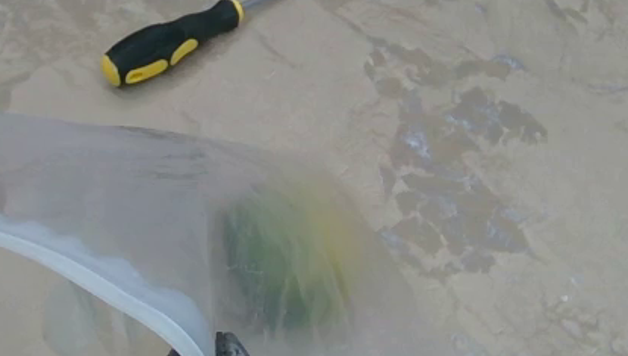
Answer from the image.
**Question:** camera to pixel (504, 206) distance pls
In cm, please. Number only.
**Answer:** 42.2

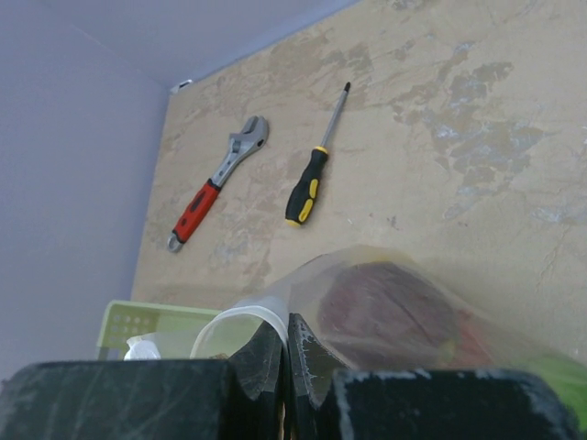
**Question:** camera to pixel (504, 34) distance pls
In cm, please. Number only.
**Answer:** 41.4

